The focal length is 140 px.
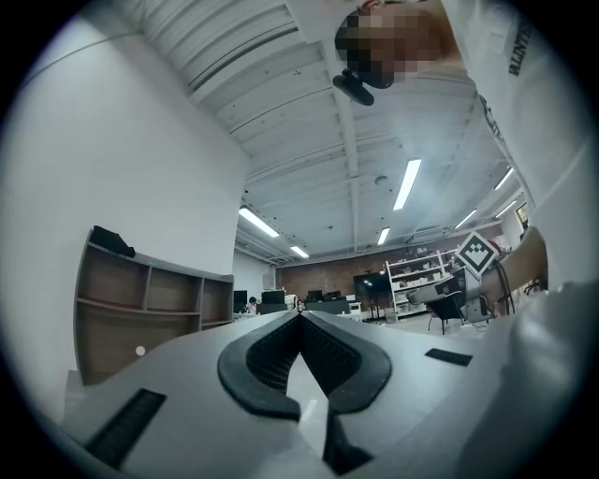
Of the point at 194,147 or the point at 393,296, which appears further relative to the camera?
the point at 393,296

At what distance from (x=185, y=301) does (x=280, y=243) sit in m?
3.980

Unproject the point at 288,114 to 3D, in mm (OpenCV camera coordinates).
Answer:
(-85, -1401, 1267)

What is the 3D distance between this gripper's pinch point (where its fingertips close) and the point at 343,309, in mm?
2716

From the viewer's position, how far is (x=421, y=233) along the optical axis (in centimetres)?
414.3

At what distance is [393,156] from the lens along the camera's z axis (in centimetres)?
174.9

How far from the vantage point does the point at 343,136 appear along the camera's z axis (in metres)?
1.520

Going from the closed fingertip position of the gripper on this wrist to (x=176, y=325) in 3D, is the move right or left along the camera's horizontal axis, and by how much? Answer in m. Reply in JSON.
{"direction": "left", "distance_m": 0.707}

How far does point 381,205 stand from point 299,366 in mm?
3655

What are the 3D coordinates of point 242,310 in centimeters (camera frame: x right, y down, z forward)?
(-134.4, 177.3, 320.7)

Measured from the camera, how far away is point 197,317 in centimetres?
66.1

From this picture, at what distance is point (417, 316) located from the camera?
3.335 m

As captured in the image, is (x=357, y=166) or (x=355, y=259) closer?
(x=357, y=166)

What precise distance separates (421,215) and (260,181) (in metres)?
4.447

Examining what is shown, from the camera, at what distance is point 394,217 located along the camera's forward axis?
3461 mm

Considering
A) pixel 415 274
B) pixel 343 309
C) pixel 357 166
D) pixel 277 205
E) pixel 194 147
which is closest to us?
pixel 194 147

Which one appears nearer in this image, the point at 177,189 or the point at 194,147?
the point at 177,189

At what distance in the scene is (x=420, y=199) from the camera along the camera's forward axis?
2687 mm

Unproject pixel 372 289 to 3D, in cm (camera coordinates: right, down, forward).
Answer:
(272.6, 177.9, 451.2)

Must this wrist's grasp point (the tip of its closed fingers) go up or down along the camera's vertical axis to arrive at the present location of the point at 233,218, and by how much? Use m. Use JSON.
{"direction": "up", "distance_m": 0.260}

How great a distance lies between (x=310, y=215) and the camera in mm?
3292

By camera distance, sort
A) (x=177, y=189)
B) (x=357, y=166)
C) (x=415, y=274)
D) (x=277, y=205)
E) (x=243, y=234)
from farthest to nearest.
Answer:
(x=415, y=274) > (x=243, y=234) > (x=277, y=205) > (x=357, y=166) > (x=177, y=189)

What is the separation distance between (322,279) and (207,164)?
506.5 cm

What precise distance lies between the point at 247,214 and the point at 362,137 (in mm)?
2076

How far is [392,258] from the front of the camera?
4676 millimetres

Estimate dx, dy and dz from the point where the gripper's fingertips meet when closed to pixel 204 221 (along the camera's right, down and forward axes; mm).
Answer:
(-706, -195, 849)

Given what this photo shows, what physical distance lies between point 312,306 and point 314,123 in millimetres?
2956
